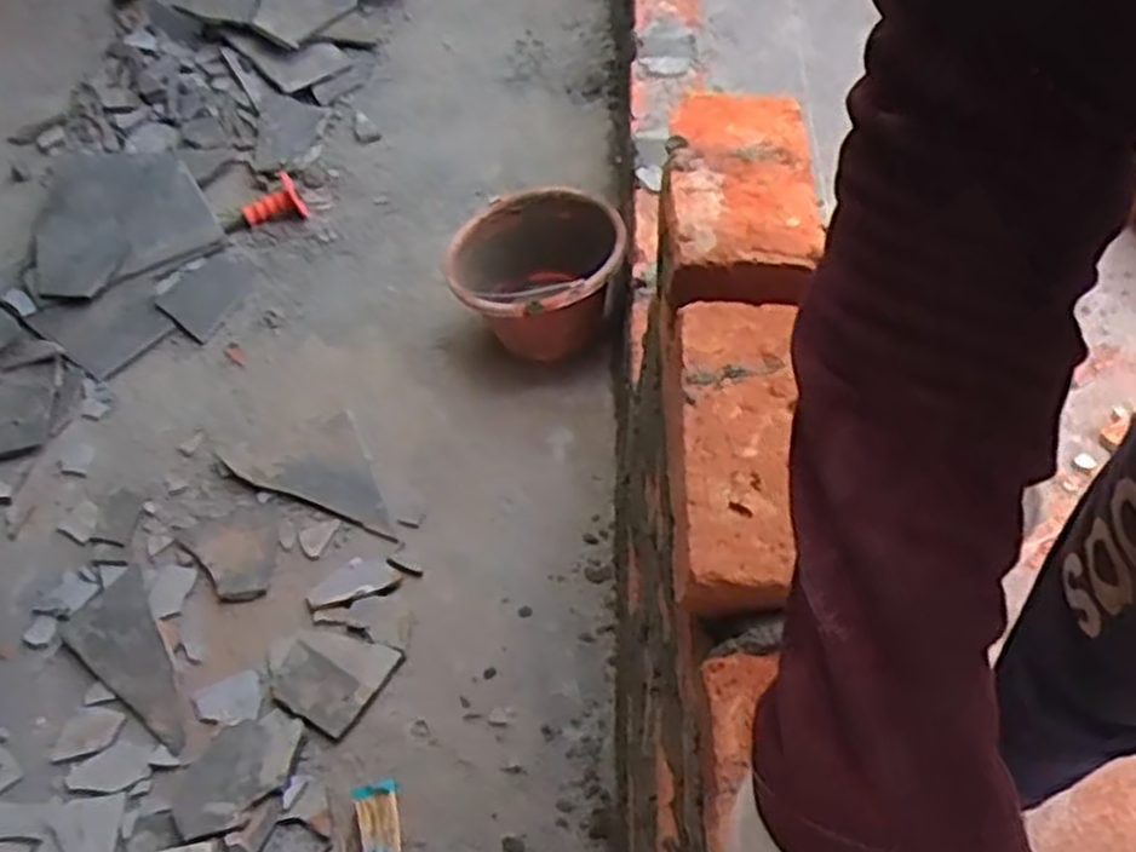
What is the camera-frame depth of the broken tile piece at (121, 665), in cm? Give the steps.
Opposite edges: (72, 614), (185, 744)
Actual span across the line of sight ≈ 20.4 cm
Span in the image = sqrt((185 - 72)^2 + (744 - 614)^2) = 172 px
Focal length ≈ 940 px
Depth = focal length * actual span / span in the image = 940 * 20.4 / 172 = 111.5 cm
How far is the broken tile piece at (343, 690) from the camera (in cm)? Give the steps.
Opposite edges: (275, 641), (367, 707)
Actual span across the line of sight ≈ 13.4 cm
Span in the image = sqrt((367 - 275)^2 + (707 - 641)^2) = 113 px
Depth = focal length * actual span / span in the image = 940 * 13.4 / 113 = 111.5 cm
